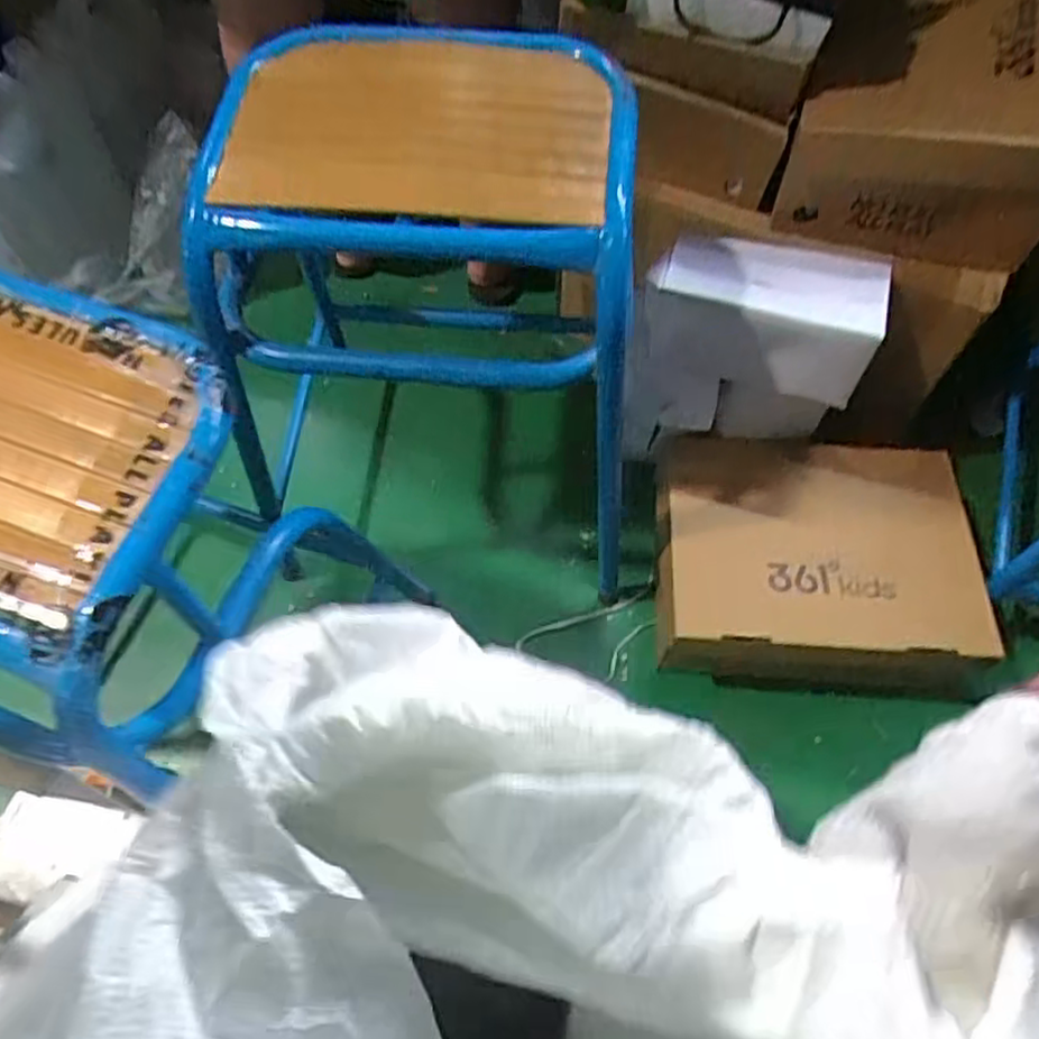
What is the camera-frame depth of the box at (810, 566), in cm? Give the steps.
Opposite edges: (656, 570), (984, 572)
True size across the view ≈ 35.1 cm
Size in pixels = sqrt((984 - 656)^2 + (572 - 570)^2) = 328 px
Focal length ≈ 800 px
Distance = focal length * true size / size in pixels = 800 * 35.1 / 328 = 85.6 cm
